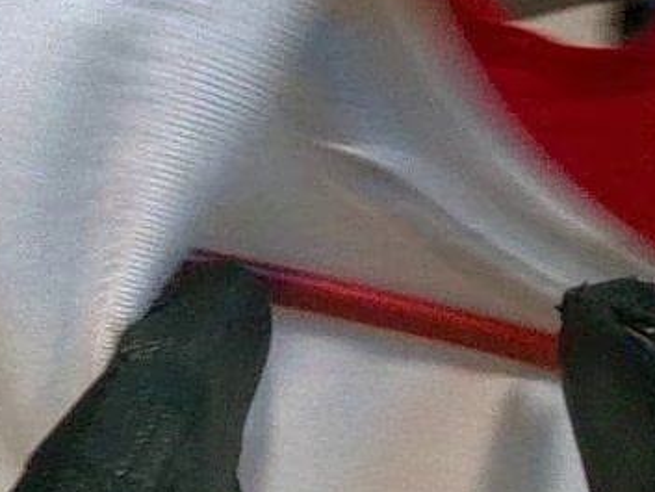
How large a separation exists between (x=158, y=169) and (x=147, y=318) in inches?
0.65

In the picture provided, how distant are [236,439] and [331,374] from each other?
0.122 feet

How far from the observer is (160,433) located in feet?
0.218

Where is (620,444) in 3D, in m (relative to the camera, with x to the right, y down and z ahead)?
(0.032, 0.021, 0.080)

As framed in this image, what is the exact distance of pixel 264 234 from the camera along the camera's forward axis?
0.359 ft

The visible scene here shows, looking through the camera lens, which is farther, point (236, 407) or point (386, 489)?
point (386, 489)

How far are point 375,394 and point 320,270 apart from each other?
0.073 feet

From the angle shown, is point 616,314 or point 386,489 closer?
point 616,314

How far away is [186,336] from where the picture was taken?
8.0cm

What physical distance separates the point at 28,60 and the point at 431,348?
7.0 centimetres

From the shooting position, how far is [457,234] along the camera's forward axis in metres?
0.109

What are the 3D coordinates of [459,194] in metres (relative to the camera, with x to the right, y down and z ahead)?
(0.019, -0.007, 0.107)

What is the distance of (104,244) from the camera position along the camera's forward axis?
8.7 cm

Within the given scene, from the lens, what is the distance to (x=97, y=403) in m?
0.070

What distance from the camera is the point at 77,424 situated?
6.8cm

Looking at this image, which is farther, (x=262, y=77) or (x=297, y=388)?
(x=297, y=388)

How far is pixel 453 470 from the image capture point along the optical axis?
120 mm

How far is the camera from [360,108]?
0.100m

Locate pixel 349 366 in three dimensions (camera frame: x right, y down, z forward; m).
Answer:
(0.004, 0.019, 0.119)

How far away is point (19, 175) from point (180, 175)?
0.80 inches

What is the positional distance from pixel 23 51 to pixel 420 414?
0.077 metres
